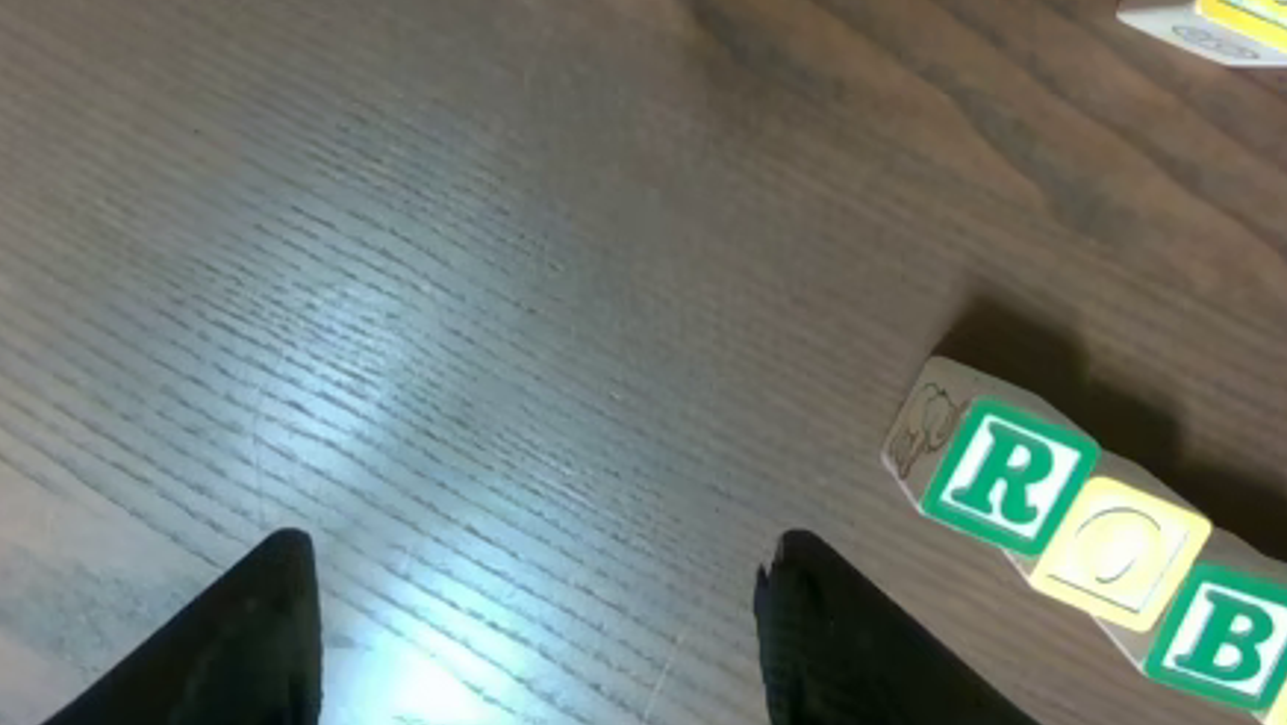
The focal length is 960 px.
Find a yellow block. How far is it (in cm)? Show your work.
Location: (1129, 540)
Edge pixels: (1091, 610), (1150, 492)
Size in pixels = sqrt((1150 - 1091)**2 + (610 - 492)**2) = 132 px
True size ~ 3.0 cm
Distance from the camera = focal length * true size / size in pixels = 960 * 3.0 / 132 = 21.8 cm
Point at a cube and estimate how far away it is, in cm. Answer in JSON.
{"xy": [991, 458], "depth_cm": 20.4}
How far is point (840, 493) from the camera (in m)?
0.241
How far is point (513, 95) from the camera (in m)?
0.228
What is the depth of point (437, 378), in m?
0.243
